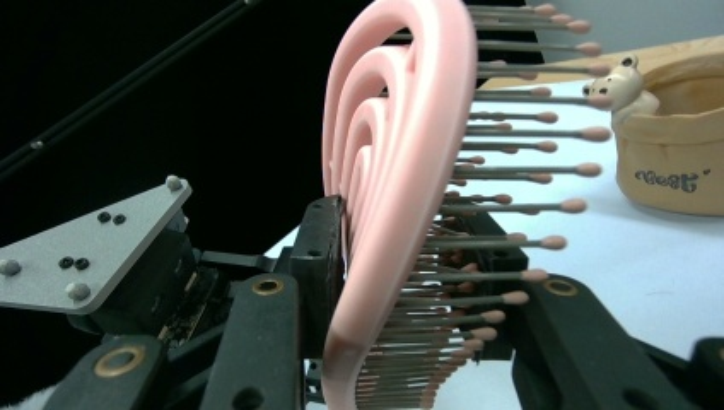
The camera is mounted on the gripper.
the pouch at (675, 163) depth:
21 centimeters
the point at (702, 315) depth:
19 centimeters
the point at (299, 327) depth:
6 centimeters
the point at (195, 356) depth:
6 centimeters
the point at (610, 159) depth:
31 centimeters
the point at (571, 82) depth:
46 centimeters
